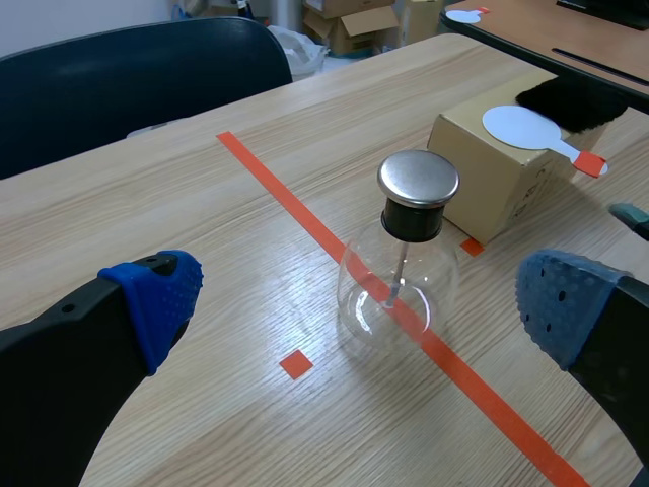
Is the flask near column 397, row 288 farther from the camera than the point at column 42, row 197?
no
Is the point at column 440, row 465 at less than 60 centimeters from the camera?
yes
Could you estimate how far the point at column 67, row 375 is from the camera?
7.0 centimeters
